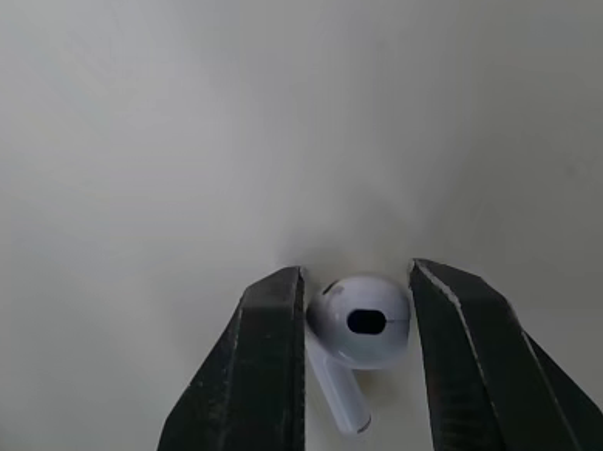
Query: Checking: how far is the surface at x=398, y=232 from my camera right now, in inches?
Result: 4.0
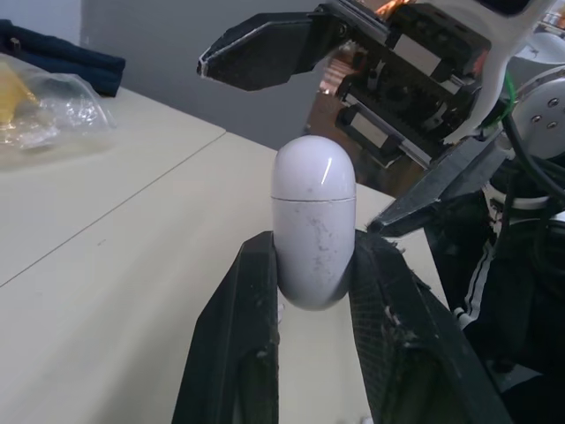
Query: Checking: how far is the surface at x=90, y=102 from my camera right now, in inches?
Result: 16.8
